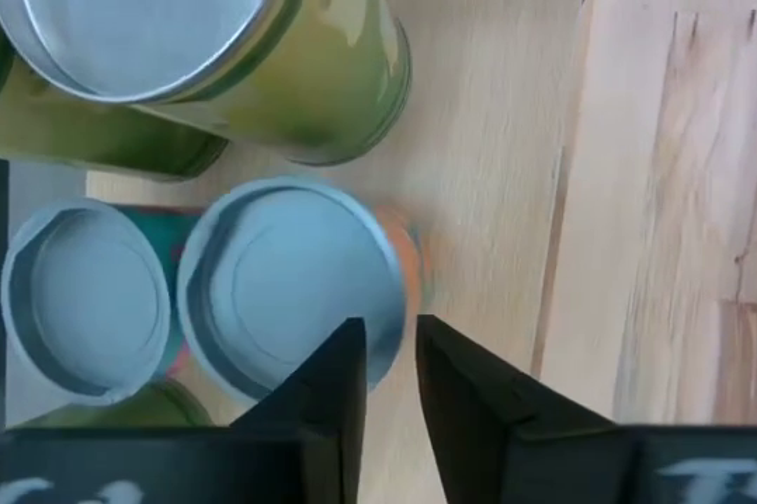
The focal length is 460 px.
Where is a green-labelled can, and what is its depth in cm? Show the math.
Location: (94, 332)
Edges: (81, 403), (105, 204)
Apparent size = sqrt((105 - 81)^2 + (403 - 204)^2) = 200 px
True size: about 6.2 cm
Depth = focal length * true size / apparent size = 460 * 6.2 / 200 = 14.3 cm
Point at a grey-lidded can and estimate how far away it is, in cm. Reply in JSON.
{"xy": [304, 260], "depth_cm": 11.4}
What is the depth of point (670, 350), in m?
0.27
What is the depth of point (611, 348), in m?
0.28
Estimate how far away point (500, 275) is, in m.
0.15
